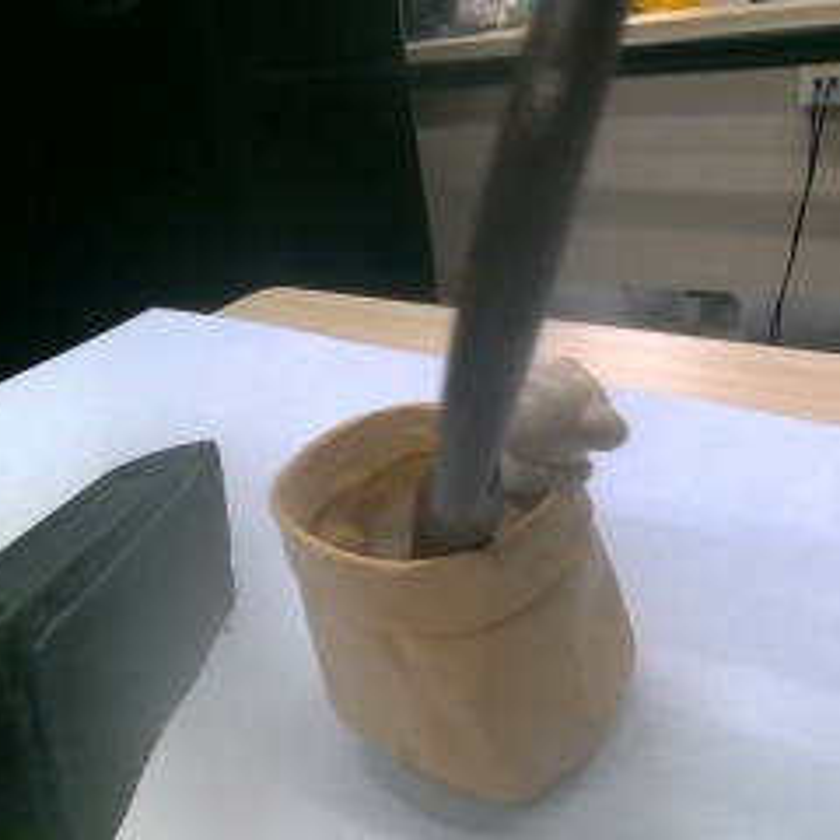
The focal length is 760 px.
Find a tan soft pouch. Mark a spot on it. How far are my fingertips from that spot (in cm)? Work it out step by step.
Where the fingertips would meet: pixel (577, 463), depth ≈ 11.2 cm
Tan soft pouch: pixel (474, 638), depth ≈ 16.1 cm
Ahead = object depth − fingertip depth = 16.1 − 11.2 = 4.9 cm
Right of the fingertips ≈ -1.8 cm
Down from the fingertips ≈ 4.0 cm
Straight-line distance = √(ahead² + right² + down²) = √(4.9² + (-1.8)² + 4.0²) = 6.6 cm
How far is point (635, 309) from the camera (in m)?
1.72
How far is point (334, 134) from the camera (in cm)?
130.3
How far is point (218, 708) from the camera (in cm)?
22.7
